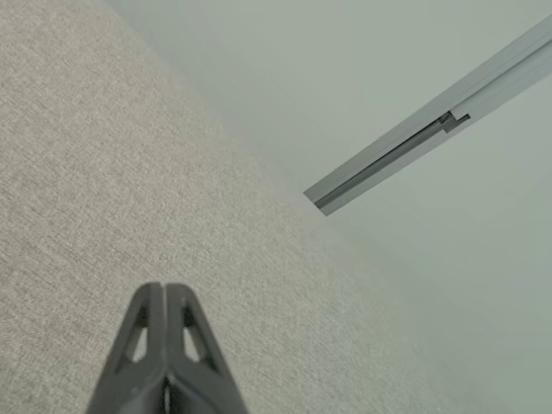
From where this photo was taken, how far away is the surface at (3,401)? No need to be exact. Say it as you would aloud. five inches
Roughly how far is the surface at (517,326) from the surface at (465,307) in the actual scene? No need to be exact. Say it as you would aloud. four inches
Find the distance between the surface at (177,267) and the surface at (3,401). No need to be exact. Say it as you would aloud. four inches
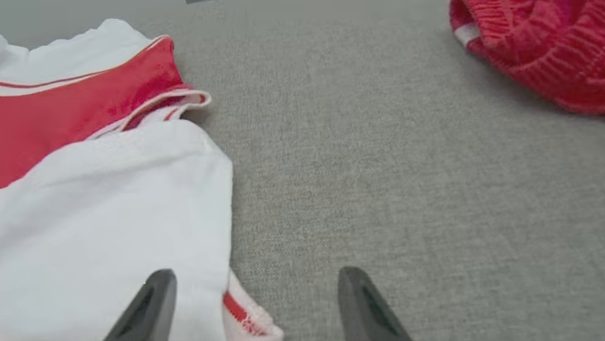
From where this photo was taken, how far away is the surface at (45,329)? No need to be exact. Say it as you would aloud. four inches
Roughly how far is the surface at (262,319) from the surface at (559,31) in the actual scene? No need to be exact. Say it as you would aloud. six inches
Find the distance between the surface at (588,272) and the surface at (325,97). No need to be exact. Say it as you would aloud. five inches
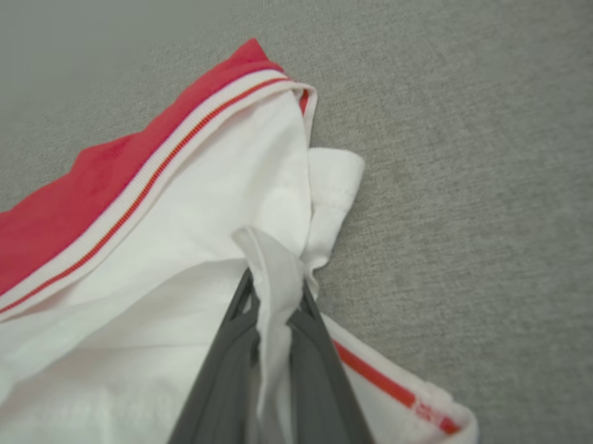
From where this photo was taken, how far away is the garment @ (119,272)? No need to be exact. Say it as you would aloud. four inches
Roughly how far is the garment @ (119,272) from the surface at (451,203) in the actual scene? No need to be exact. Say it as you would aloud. five inches
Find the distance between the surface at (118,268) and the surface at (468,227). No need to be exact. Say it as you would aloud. five inches
